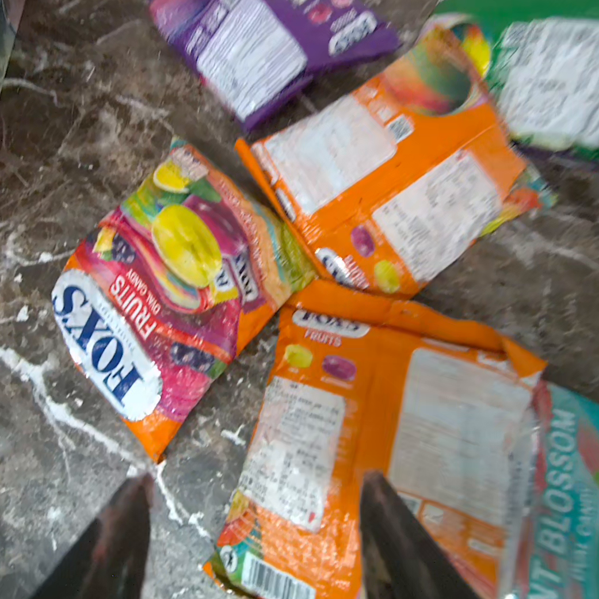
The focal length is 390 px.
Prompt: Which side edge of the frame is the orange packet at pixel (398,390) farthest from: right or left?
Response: left

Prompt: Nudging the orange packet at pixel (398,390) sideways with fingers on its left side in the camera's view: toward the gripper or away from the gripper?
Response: away from the gripper

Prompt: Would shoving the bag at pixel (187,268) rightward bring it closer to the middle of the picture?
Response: yes

